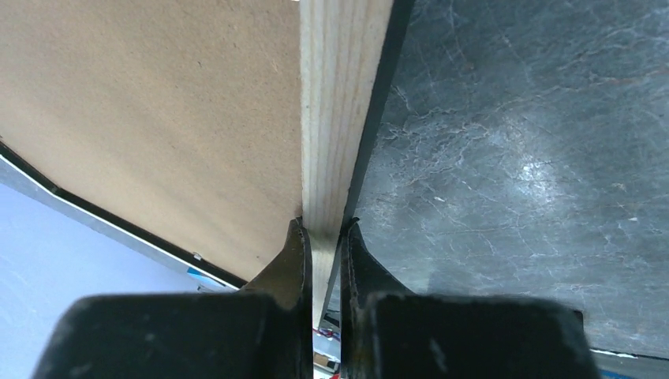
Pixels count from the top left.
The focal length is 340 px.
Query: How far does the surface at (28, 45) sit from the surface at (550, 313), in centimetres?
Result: Looks like 23.8 cm.
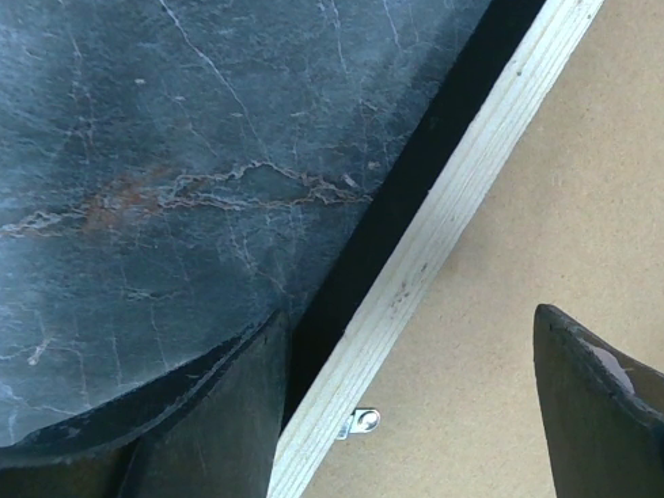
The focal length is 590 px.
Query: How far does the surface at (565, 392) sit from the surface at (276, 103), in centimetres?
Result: Looks like 8.8 cm.
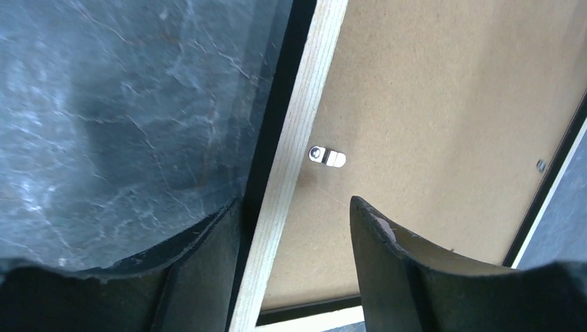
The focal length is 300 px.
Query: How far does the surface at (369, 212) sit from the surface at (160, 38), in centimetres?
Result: Looks like 10.4 cm.
